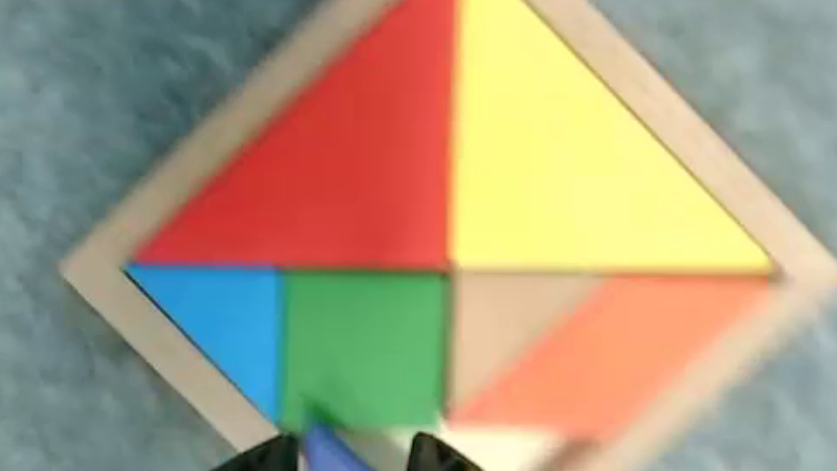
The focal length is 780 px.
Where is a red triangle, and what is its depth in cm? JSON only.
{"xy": [339, 185], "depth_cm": 16.8}
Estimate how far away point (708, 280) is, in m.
0.170
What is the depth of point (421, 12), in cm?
16.5
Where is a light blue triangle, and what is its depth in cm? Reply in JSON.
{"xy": [225, 306], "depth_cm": 17.2}
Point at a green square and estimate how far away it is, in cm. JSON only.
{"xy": [363, 332], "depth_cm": 17.1}
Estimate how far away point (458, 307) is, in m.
0.172
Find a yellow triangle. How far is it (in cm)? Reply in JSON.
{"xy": [565, 185], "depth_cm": 17.0}
